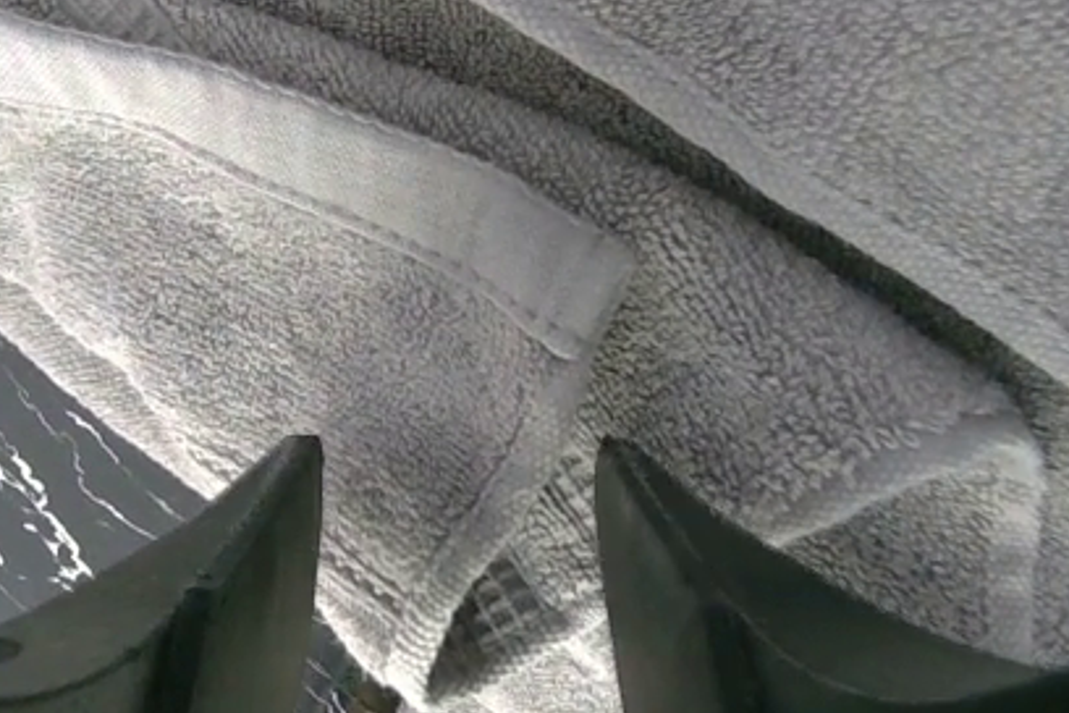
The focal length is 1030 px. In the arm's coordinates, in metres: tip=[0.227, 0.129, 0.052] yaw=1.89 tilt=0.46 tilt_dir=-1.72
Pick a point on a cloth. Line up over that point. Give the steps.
Cloth: at (991, 77)
Where the gripper would land: (456, 464)
Gap right in the image: about 0.055 m
Gap up in the image: about 0.061 m
Image right, in the arm's axes = (cos(yaw), sin(yaw)) = (cos(1.89), sin(1.89)) = (-0.314, 0.949)
Image up, in the arm's axes = (-sin(yaw), cos(yaw)) = (-0.949, -0.314)
Move = gap right * image right + gap up * image up = 0.055 * (-0.314, 0.949) + 0.061 * (-0.949, -0.314) = (-0.075, 0.033) m
Goal = tip + move = (0.227, 0.129) + (-0.075, 0.033) = (0.152, 0.162) m
Length of the move = sqrt((-0.075)^2 + 0.033^2) = 0.082 m
Lined up to begin with (within 0.02 m)? 0.082 >= 0.02, so no
